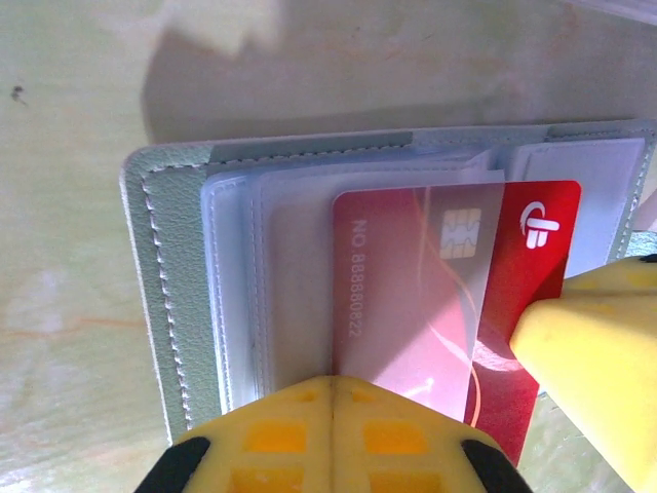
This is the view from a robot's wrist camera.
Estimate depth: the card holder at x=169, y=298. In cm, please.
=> 7.4 centimeters
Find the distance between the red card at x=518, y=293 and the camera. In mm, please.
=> 94 millimeters
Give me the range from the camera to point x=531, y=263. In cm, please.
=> 9.1 centimeters
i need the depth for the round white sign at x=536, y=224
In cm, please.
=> 8.7 centimeters
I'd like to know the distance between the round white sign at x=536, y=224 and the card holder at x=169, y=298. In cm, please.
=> 7.7 centimeters
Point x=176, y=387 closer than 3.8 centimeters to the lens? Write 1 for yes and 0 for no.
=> 0
